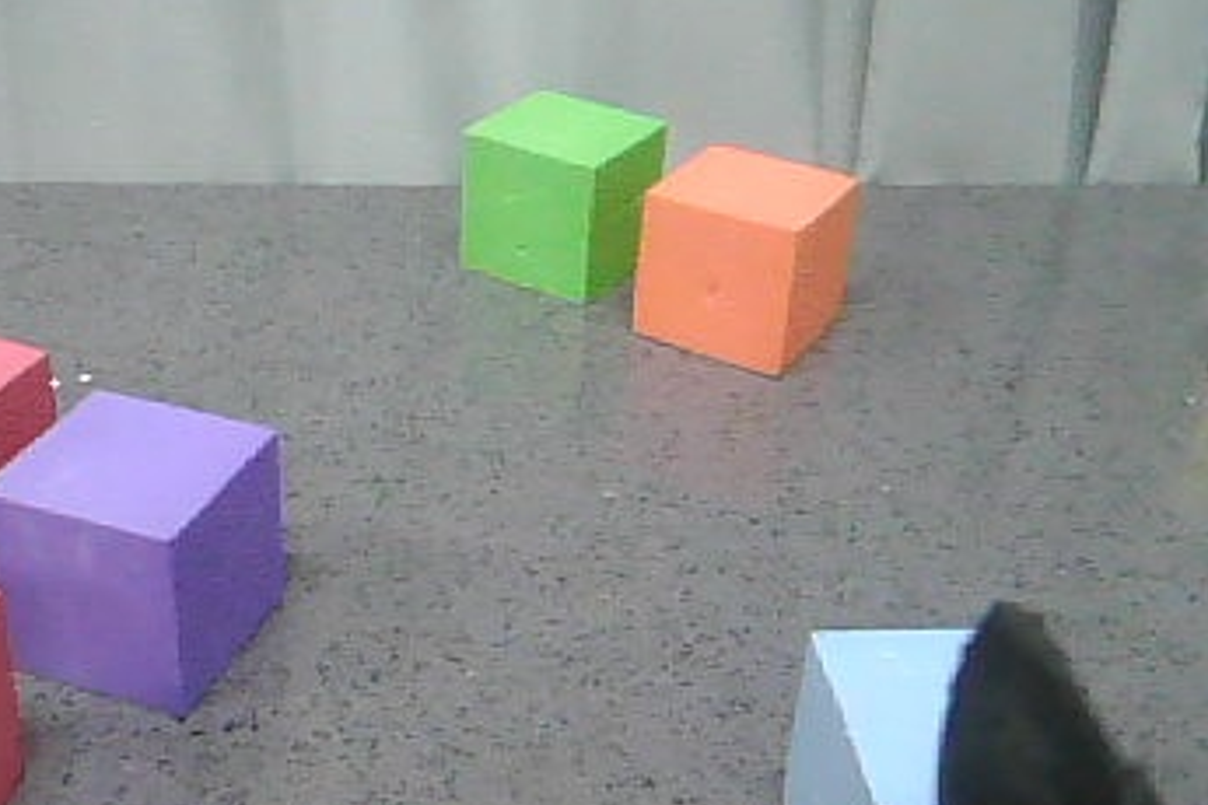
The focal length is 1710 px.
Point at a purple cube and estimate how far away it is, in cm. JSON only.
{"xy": [138, 547], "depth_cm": 44.3}
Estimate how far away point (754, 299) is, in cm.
62.6
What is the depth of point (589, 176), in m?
0.654
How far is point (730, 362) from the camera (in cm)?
64.5
